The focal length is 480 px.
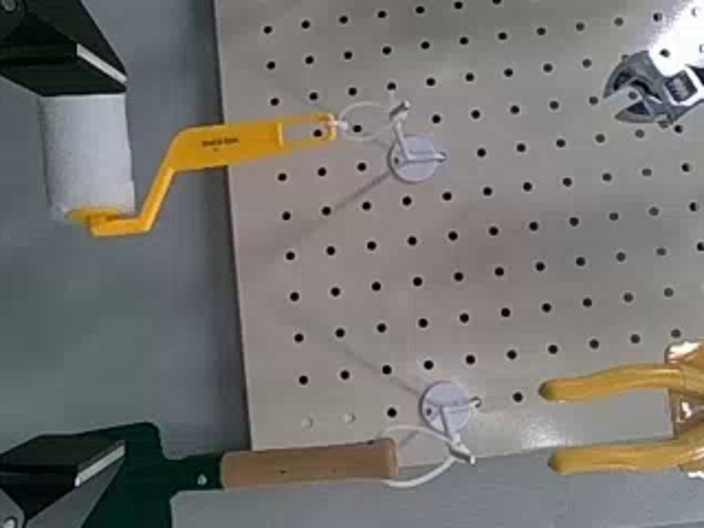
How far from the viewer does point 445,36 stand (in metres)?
0.35

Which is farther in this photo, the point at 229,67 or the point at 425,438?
the point at 229,67

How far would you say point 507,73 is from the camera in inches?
13.76

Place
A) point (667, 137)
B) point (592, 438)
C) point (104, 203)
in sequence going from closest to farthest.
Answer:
point (104, 203) < point (592, 438) < point (667, 137)

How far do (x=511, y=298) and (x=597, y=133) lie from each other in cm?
13.6

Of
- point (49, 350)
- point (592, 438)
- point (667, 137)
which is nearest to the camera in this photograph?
point (592, 438)

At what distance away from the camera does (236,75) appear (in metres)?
0.36

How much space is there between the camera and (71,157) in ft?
0.81

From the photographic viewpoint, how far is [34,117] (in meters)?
0.39

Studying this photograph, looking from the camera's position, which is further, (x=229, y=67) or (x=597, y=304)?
(x=229, y=67)

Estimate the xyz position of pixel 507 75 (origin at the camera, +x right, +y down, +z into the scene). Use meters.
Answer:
(0.114, -0.139, 0.348)

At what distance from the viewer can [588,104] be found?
34.2cm

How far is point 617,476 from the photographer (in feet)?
1.12

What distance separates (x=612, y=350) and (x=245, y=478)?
25.1cm

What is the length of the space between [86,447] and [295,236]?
237 mm

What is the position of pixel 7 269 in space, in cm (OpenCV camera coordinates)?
(-27.5, 0.4, 37.9)

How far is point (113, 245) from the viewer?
378mm

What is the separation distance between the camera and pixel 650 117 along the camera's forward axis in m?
0.27

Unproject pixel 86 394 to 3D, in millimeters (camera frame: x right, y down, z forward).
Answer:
(-204, 101, 365)

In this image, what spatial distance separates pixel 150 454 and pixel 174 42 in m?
0.32

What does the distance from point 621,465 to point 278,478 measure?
0.17 meters

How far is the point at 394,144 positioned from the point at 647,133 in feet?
0.60

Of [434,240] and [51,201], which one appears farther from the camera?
[434,240]
